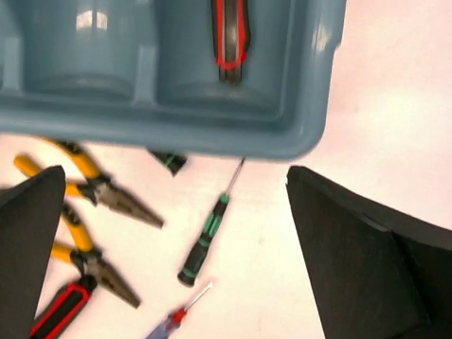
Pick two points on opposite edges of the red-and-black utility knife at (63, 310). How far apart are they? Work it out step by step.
Actual span ~ 3.0 cm
Edges: (52, 301), (73, 319)
Apparent span = sqrt((73 - 52)**2 + (319 - 301)**2) = 28 px
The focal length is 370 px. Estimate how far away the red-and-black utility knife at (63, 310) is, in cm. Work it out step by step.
Distance = focal length * actual span / apparent span = 370 * 3.0 / 28 = 39.6 cm
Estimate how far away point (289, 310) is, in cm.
37.0
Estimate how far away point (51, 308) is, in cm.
39.5
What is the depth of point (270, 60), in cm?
31.8
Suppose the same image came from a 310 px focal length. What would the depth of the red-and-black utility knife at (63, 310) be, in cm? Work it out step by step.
Distance = focal length * actual span / apparent span = 310 * 3.0 / 28 = 33.2 cm
